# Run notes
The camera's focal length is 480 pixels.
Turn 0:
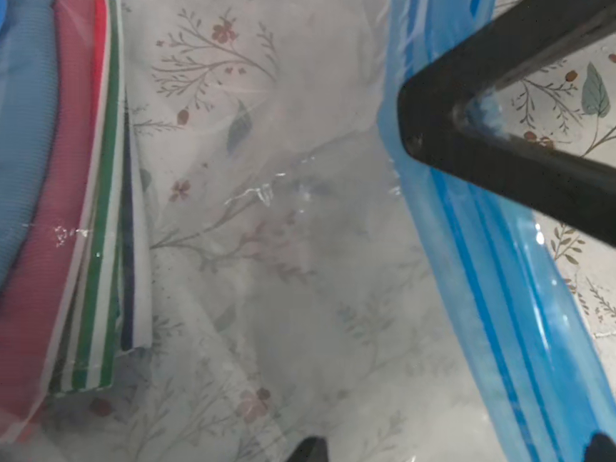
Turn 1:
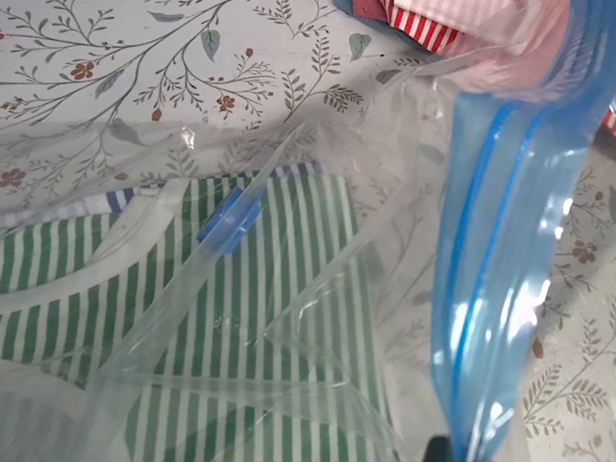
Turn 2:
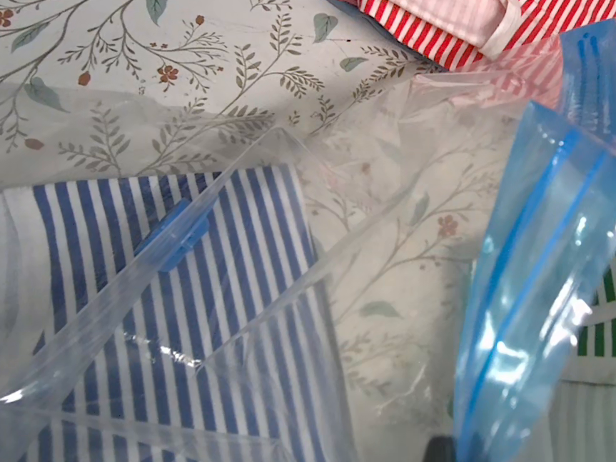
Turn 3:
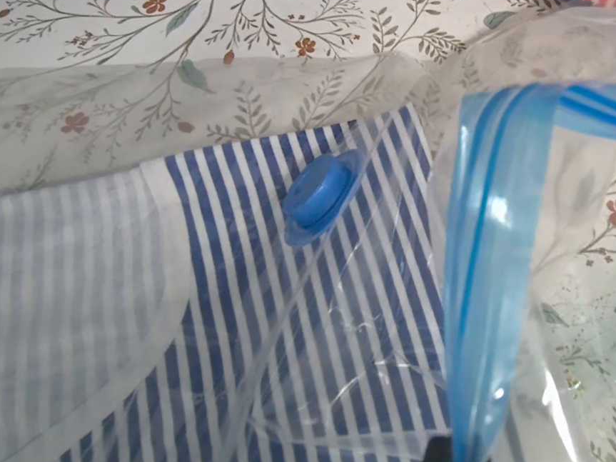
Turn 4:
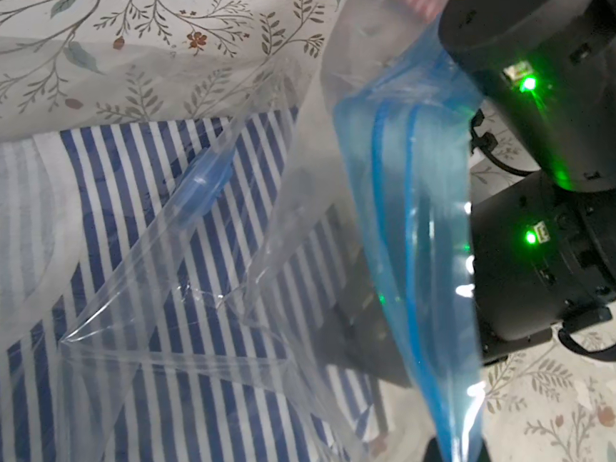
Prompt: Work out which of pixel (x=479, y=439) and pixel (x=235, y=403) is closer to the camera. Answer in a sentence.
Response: Pretty sure it's pixel (x=479, y=439).

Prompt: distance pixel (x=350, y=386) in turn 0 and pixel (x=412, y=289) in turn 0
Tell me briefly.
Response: Looks like 4.9 cm.

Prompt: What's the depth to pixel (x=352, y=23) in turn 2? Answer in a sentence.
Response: That's 38.7 cm.

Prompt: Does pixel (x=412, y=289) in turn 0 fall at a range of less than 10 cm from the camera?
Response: no

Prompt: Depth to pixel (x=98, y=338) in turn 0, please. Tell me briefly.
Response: 22.6 cm, roughly.

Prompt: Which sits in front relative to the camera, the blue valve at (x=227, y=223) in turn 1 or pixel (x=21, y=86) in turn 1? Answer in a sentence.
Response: It looks like the blue valve at (x=227, y=223) in turn 1 is nearer.

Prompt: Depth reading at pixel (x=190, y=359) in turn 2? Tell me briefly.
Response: Somewhere near 28.2 cm.

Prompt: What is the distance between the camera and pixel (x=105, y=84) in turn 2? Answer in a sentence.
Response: Pixel (x=105, y=84) in turn 2 sits about 35.9 cm away.

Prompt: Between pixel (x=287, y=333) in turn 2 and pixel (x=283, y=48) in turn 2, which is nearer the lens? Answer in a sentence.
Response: That would be pixel (x=287, y=333) in turn 2.

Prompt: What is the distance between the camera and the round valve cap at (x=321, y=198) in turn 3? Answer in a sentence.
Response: It's about 25.7 cm away.

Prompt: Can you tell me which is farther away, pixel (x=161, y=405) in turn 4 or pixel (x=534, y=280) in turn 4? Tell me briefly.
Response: Looks like pixel (x=161, y=405) in turn 4.

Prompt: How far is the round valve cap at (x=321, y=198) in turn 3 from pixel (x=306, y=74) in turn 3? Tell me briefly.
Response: About 9.0 cm, straight-line.

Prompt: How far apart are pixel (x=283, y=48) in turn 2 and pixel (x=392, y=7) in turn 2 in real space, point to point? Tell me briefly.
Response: About 8.9 cm, straight-line.

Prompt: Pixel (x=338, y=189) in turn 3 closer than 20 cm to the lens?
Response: no

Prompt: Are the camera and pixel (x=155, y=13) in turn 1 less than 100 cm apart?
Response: yes

